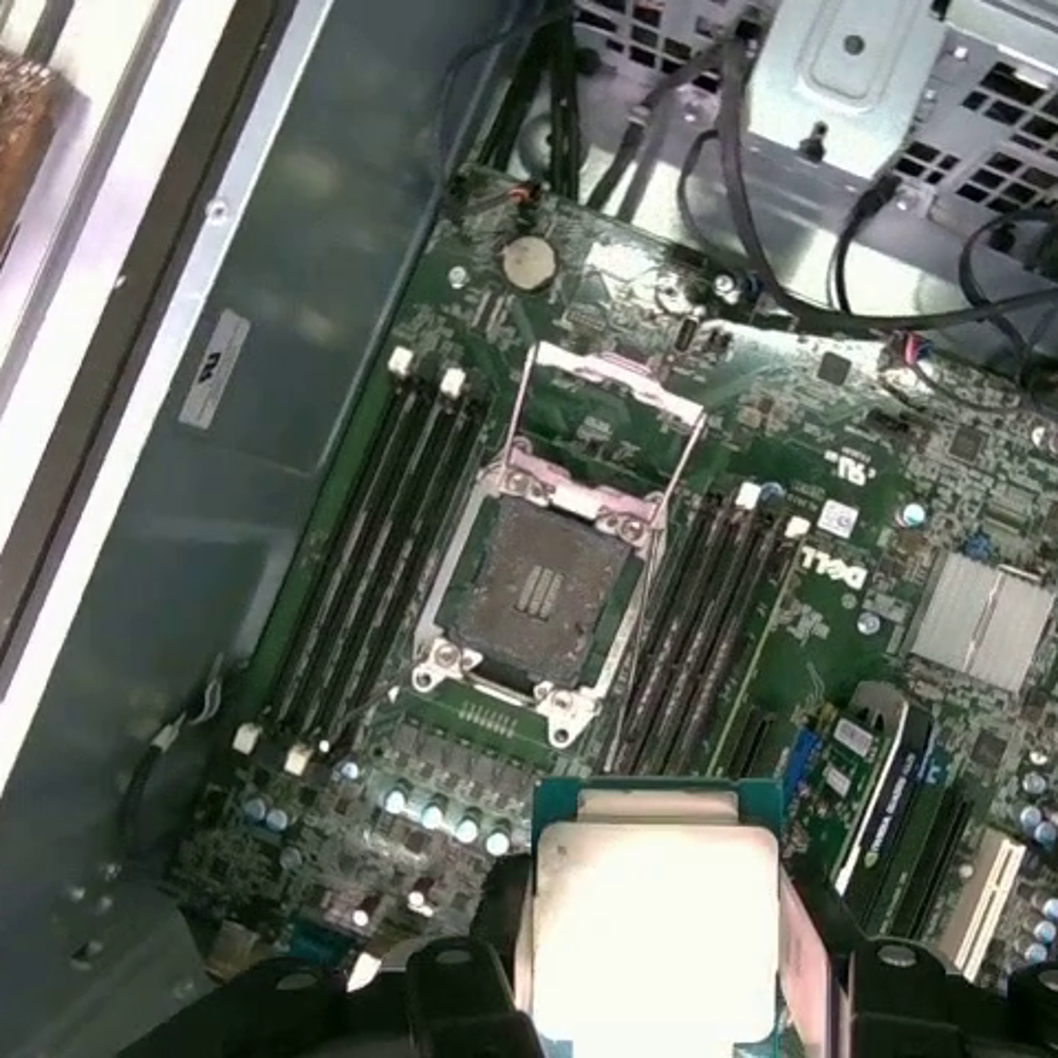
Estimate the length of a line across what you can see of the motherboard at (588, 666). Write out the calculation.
Actual size ≈ 30.6 cm
Opposite edges: (298, 549), (1046, 852)
Size in pixels = √((1046 − 298)² + (852 − 549)²) = 807 px
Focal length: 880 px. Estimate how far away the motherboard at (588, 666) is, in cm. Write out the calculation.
Depth = focal length × actual size ÷ size in pixels = 880 × 30.6 ÷ 807 = 33.4 cm
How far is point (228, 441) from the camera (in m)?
0.244
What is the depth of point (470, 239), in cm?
33.5
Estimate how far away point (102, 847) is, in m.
0.267
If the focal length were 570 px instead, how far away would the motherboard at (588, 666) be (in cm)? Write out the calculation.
Depth = focal length × actual size ÷ size in pixels = 570 × 30.6 ÷ 807 = 21.6 cm
